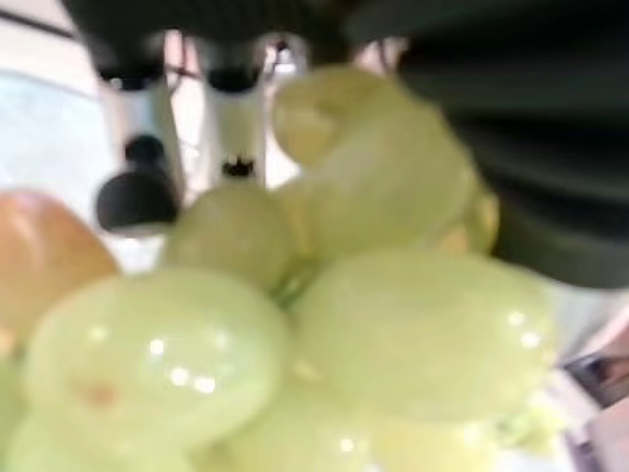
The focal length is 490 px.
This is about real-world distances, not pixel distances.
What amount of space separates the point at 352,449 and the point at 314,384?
0.40 inches

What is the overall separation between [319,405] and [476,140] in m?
0.038

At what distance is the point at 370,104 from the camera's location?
7.9 centimetres

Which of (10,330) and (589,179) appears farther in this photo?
(10,330)

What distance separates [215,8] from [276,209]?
2.8cm

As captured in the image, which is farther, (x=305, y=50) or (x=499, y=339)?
(x=305, y=50)

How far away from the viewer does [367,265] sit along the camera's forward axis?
6.5 centimetres

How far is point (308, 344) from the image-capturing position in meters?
0.066

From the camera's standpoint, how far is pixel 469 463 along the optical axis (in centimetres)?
7.4

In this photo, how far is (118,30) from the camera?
0.069 meters

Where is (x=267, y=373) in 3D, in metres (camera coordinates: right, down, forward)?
(-0.006, 0.018, 0.061)

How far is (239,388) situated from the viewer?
0.189 ft

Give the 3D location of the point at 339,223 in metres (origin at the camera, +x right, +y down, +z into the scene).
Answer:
(0.003, -0.002, 0.072)

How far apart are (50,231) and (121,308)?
2.9cm

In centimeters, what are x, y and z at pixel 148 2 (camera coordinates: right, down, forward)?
(-2.1, -2.9, 6.6)

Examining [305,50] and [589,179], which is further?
[305,50]

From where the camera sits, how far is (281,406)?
0.217 ft

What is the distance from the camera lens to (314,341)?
0.065 m

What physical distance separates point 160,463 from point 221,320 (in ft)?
0.070

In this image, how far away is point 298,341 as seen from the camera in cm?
6.7

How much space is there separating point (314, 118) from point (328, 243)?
2.3 centimetres
